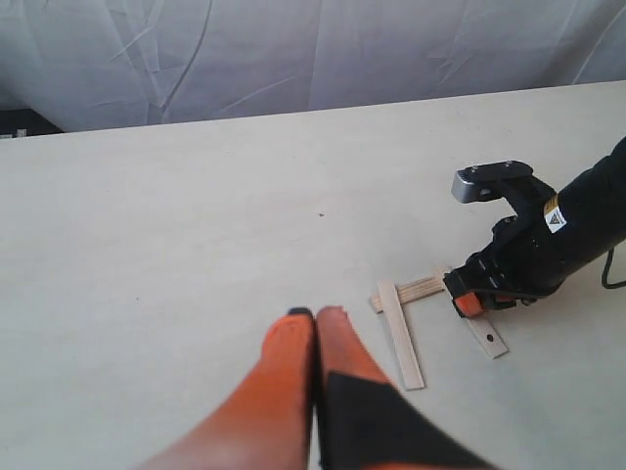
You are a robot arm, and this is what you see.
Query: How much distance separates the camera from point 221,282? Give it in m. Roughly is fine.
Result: Around 0.50 m.
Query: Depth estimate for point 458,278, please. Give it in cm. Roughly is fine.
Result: Point 458,278 sits about 47 cm away.
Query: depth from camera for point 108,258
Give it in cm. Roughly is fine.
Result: Close to 50 cm.
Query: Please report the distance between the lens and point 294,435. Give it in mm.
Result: It's roughly 67 mm from the lens.
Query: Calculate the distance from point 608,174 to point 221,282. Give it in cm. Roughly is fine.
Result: Around 35 cm, point to point.
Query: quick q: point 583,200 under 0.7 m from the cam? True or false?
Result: True.
